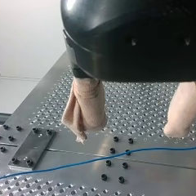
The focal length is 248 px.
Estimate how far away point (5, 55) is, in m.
1.828
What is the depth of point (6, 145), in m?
0.498
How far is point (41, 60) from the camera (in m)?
1.796
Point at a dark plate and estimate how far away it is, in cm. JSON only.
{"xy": [32, 147], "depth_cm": 48.1}
